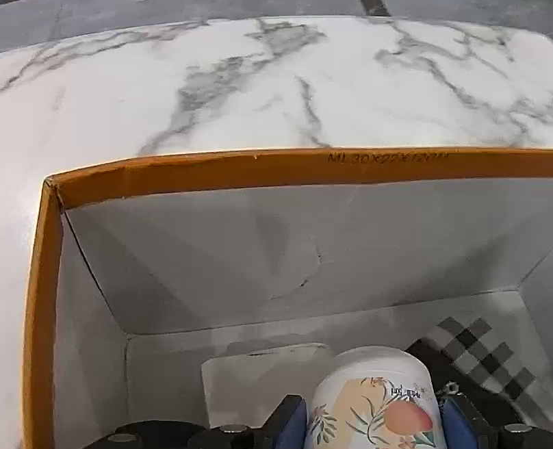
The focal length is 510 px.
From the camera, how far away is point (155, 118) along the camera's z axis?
315mm

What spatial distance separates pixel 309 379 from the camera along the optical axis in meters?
0.19

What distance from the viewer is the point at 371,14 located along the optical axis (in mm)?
1150

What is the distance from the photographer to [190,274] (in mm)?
188

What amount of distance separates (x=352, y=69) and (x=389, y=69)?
0.03 meters

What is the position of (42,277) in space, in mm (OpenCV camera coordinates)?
(-61, 12, 122)

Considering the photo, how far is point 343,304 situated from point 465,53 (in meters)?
0.27

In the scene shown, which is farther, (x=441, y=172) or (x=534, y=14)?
(x=534, y=14)

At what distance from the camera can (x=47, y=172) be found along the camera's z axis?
0.29 m

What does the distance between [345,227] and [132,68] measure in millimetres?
237

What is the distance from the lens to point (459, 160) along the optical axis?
0.515 ft

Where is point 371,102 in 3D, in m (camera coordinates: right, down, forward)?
(0.062, -0.084, 0.338)

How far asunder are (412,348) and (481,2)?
4.451ft

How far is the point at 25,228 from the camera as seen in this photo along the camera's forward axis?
0.864ft

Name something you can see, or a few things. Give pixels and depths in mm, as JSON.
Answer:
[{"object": "orange-rimmed box", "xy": [337, 166], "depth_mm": 153}]

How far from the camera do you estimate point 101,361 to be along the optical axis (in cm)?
17.4

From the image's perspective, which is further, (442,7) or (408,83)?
(442,7)

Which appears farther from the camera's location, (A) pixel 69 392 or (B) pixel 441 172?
(B) pixel 441 172
